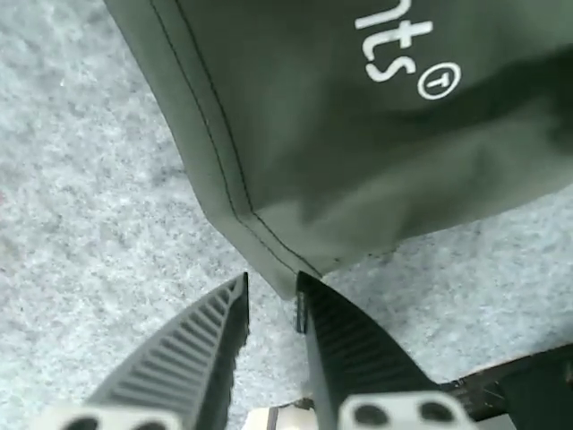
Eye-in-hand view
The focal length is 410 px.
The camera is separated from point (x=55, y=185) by 139 mm.
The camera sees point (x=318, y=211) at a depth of 146 mm.
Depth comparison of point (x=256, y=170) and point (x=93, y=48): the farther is point (x=256, y=170).
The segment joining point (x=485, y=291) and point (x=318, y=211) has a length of 100 mm.
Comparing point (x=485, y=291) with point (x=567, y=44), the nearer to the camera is point (x=567, y=44).
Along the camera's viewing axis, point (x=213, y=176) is 135 mm out.
